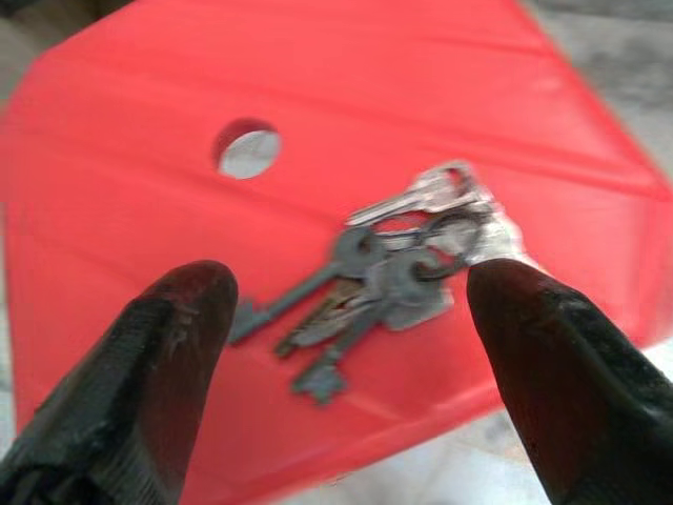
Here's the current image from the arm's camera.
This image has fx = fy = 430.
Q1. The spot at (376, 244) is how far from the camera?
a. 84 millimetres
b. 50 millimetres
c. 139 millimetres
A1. c.

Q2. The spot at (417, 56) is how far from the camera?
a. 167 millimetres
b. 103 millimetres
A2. a.

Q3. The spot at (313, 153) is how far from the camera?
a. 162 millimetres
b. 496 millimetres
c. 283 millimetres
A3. a.

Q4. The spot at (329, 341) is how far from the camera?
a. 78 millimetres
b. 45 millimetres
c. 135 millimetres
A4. c.

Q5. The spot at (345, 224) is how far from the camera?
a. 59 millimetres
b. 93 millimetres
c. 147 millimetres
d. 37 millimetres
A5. c.

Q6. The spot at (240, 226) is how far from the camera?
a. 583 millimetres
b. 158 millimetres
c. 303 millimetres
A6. b.

